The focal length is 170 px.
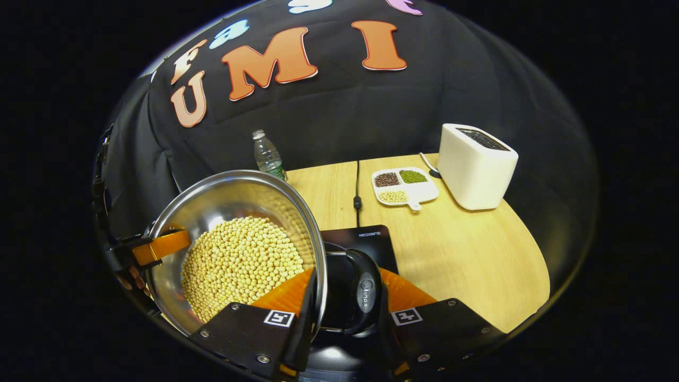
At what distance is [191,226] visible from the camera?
0.625 ft

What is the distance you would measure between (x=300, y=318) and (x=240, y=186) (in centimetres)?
18.0

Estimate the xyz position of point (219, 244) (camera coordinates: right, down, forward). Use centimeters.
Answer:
(-15.5, 5.5, 18.8)

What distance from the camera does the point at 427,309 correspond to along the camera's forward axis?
0.064 metres

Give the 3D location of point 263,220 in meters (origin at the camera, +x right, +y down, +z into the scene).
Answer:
(-0.093, 0.019, 0.209)

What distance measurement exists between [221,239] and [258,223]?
0.203 ft

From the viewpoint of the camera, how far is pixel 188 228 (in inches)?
7.39

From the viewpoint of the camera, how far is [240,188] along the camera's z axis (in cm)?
19.2

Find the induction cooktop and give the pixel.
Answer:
[366,241]

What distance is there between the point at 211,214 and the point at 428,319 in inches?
10.86

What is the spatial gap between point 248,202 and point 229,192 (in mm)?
32

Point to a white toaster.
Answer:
[475, 167]

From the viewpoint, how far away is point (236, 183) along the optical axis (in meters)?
0.187

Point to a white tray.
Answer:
(406, 185)

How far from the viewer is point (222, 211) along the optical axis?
211 millimetres

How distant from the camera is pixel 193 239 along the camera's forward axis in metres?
0.190

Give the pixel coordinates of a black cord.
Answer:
(357,198)

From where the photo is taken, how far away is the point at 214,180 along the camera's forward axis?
187 millimetres
